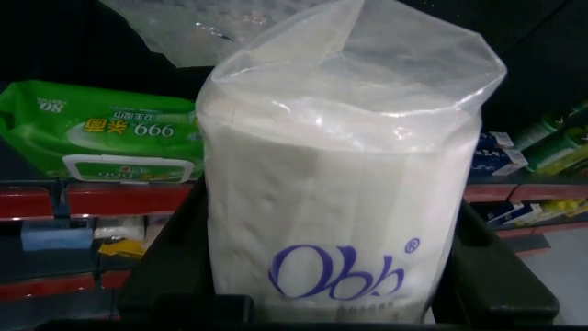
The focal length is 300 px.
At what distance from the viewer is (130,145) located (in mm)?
282

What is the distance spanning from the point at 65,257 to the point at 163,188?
18.08 inches

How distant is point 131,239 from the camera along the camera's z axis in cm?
69.2

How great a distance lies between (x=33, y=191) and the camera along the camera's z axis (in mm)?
329

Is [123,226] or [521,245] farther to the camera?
[521,245]

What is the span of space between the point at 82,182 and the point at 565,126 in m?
0.906

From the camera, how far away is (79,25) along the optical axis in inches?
17.68

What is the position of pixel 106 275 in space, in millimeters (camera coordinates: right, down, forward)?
(-404, 235, 669)

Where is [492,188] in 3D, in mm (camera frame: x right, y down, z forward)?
(443, 46, 665)

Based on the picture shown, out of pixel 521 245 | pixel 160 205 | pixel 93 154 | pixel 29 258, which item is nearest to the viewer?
pixel 93 154

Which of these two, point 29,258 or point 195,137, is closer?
point 195,137

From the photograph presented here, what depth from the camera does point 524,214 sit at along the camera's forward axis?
1.124 m

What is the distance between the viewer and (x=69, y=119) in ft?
0.888

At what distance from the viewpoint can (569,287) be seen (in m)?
1.778

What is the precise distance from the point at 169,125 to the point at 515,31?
78.5 cm

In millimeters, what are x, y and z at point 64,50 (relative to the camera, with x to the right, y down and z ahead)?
(-332, -174, 448)

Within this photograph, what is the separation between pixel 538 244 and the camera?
1.760 metres

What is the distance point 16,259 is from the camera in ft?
2.025

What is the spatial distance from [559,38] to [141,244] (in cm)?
109.0

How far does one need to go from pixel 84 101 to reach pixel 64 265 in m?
0.528

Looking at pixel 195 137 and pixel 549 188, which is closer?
pixel 195 137

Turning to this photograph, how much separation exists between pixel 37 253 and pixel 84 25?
1.575ft

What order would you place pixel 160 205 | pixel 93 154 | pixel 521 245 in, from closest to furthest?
pixel 93 154, pixel 160 205, pixel 521 245
